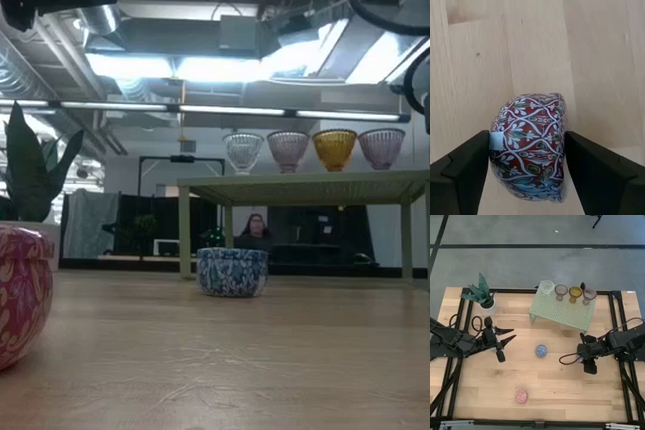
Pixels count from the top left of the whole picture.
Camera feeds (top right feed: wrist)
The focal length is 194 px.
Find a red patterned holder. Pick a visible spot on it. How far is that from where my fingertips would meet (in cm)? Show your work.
Where the fingertips would meet: at (529, 139), depth ≈ 10.9 cm
Red patterned holder: at (528, 145), depth ≈ 9.1 cm
Ahead = object depth - fingertip depth = 9.1 - 10.9 = -1.8 cm
Right of the fingertips ≈ -0.2 cm
Down from the fingertips ≈ 0.0 cm
Straight-line distance = √(ahead² + right² + down²) = √((-1.8)² + (-0.2)² + 0.0²) = 1.8 cm
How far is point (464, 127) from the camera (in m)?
0.16
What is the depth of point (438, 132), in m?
0.16
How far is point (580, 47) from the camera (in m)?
0.15
